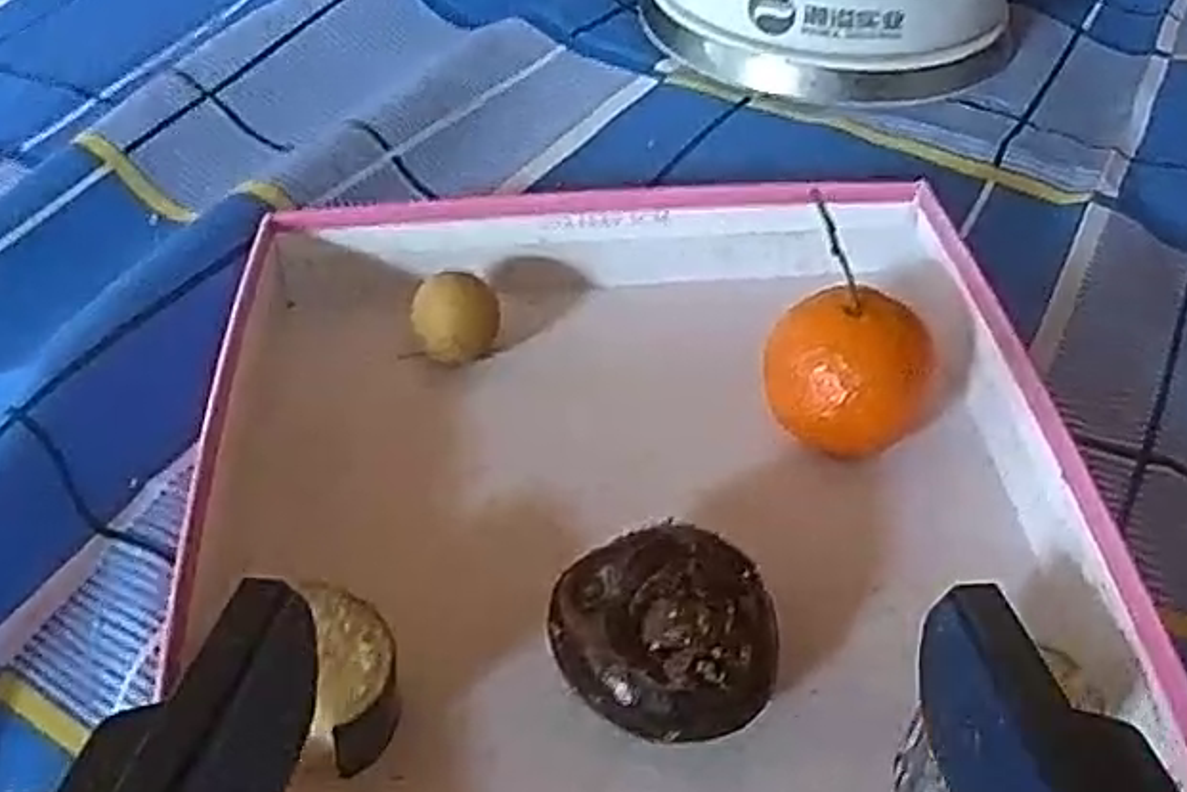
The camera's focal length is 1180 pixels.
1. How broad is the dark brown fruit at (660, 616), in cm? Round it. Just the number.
4
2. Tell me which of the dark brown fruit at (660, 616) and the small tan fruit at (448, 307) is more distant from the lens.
small tan fruit
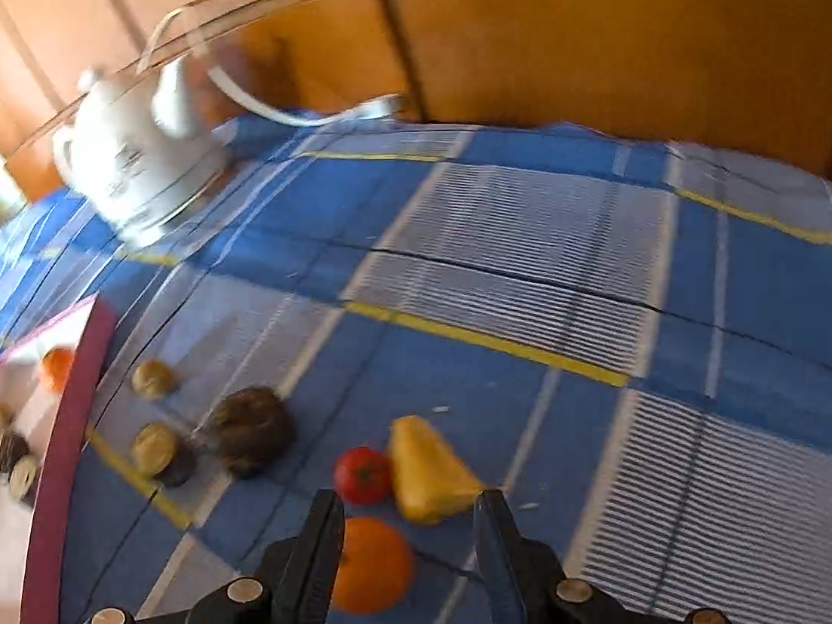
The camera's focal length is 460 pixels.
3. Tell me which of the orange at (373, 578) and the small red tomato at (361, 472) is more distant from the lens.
small red tomato
